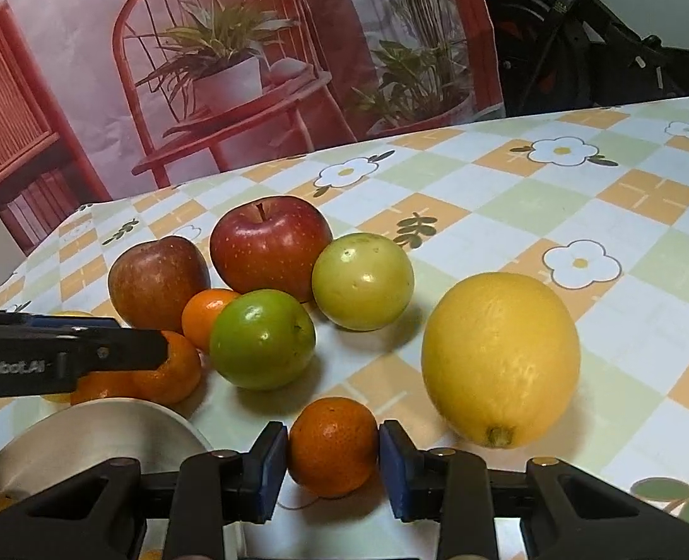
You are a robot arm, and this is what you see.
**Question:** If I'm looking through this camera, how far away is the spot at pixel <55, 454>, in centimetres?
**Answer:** 20.4 cm

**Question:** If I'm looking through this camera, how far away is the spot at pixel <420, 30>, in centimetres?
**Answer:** 102.5 cm

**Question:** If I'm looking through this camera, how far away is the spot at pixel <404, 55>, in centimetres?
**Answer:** 103.4 cm

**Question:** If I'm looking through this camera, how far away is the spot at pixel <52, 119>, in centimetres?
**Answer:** 71.2 cm

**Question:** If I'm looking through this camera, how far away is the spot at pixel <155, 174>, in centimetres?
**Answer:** 87.3 cm

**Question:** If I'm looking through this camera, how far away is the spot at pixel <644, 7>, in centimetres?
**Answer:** 95.6 cm

